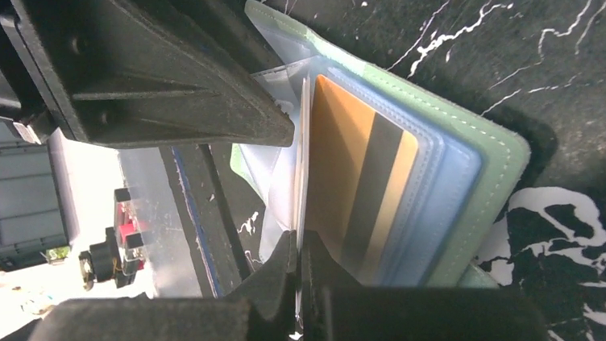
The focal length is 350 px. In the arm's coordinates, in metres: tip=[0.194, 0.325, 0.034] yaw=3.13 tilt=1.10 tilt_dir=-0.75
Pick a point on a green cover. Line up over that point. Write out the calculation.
Green cover: pixel (500, 146)
Where the gripper would land: (339, 227)
Offset right in the picture ≈ 0.073 m
Offset up in the picture ≈ 0.045 m
Picture right, in the arm's axes = (cos(yaw), sin(yaw)) = (cos(3.13), sin(3.13)) = (-1.000, 0.012)
Picture up, in the arm's axes = (-sin(yaw), cos(yaw)) = (-0.012, -1.000)
Move = offset right · picture right + offset up · picture up = 0.073 · (-1.000, 0.012) + 0.045 · (-0.012, -1.000) = (-0.074, -0.044) m
Target = tip + move = (0.194, 0.325) + (-0.074, -0.044) = (0.120, 0.281) m
Length of the move = √((-0.074)² + (-0.044)²) = 0.086 m
Lined up before moving (within 0.02 m)? 0.086 ≥ 0.02, so no
